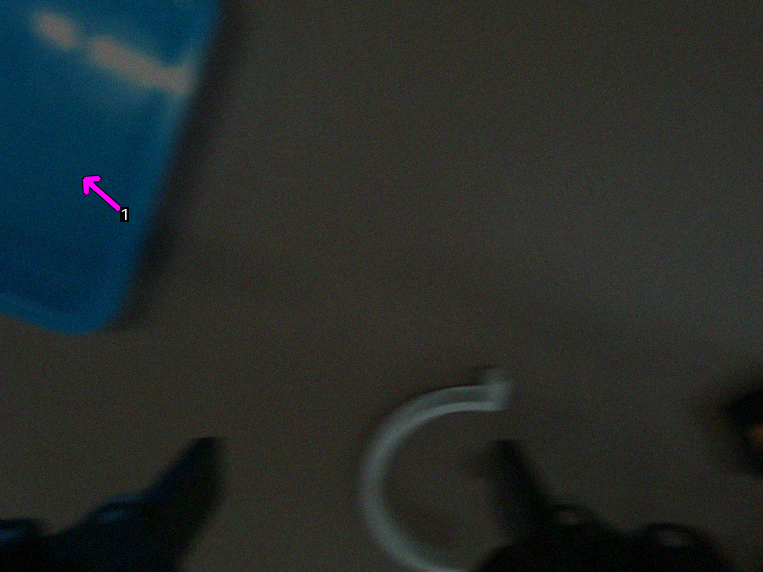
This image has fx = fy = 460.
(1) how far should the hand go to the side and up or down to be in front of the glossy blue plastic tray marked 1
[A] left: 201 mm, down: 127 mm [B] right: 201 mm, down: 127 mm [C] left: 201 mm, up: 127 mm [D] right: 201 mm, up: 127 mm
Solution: [C] left: 201 mm, up: 127 mm
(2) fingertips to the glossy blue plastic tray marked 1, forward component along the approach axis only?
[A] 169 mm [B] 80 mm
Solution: [A] 169 mm
